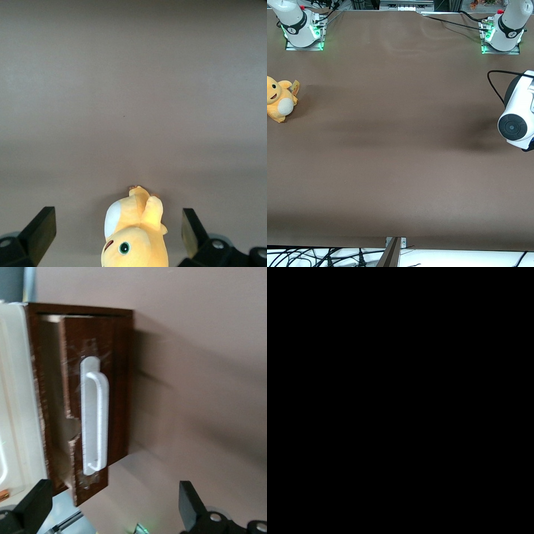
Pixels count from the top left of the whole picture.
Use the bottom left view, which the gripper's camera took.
Operator: depth from camera for the white bar handle at 93,423
Robot: About 35.1 centimeters.
Operator: What depth would a depth sensor at the camera report for pixel 246,463?
Robot: It's roughly 34.0 centimeters from the lens.
Operator: Ranking pixel 57,281 and pixel 31,337 by distance from the camera, which comes out farther?
Robot: Pixel 57,281 is the more distant one.
Operator: How far is pixel 128,411 from where the picture was taken?
Robot: I'd estimate 49.9 centimeters.
Operator: Camera-to-pixel 211,306 range?
Robot: Depth: 31.5 centimeters.
Operator: camera to pixel 102,472 distance pls
Robot: Approximately 41.7 centimeters.
